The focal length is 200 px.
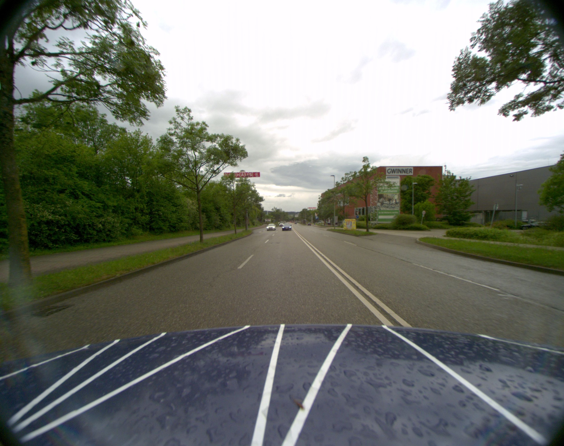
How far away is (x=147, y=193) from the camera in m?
21.2

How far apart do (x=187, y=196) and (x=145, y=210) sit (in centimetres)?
1160

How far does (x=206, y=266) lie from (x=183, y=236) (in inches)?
660

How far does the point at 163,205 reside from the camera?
69.5 feet

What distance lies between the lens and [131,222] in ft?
56.3

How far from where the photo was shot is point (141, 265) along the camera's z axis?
7.45m

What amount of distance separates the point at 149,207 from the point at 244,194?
9.58 meters

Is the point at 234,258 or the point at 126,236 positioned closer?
the point at 234,258

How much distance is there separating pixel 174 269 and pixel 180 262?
155 centimetres

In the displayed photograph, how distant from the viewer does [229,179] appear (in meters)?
22.6

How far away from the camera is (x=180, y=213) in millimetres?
23176

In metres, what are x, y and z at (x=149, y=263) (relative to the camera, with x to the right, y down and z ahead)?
(-5.35, 1.54, 7.95)

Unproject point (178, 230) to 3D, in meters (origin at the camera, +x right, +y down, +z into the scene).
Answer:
(-12.80, 0.68, 24.15)

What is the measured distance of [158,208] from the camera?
812 inches

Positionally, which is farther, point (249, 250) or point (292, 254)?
point (249, 250)

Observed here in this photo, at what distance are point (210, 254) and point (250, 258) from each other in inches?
119

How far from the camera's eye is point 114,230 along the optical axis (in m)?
14.7

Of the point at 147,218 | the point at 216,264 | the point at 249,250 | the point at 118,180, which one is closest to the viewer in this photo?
the point at 216,264

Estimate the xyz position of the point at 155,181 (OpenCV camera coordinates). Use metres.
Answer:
(-13.52, -4.67, 21.07)

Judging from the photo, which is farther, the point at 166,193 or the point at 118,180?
the point at 166,193

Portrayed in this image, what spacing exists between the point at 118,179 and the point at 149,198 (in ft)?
14.9

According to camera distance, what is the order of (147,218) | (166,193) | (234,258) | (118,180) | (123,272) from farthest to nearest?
(166,193)
(147,218)
(118,180)
(234,258)
(123,272)

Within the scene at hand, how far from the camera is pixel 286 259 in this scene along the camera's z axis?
29.8 ft
